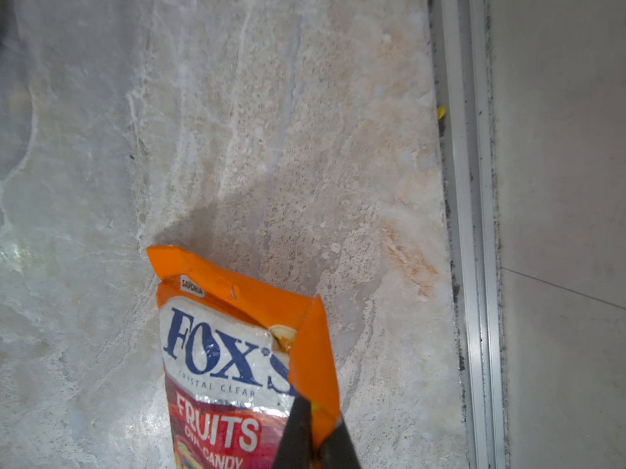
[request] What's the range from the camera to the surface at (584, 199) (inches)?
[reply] Its depth is about 6.0 inches.
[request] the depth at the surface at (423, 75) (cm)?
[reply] 15.0 centimeters, roughly.
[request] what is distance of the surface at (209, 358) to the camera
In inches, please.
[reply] 4.1 inches or so.
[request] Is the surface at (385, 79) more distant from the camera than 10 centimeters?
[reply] yes
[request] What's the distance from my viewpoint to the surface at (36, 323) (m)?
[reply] The camera is 0.149 meters from the surface at (36, 323).
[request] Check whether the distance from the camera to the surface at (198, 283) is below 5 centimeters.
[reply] no
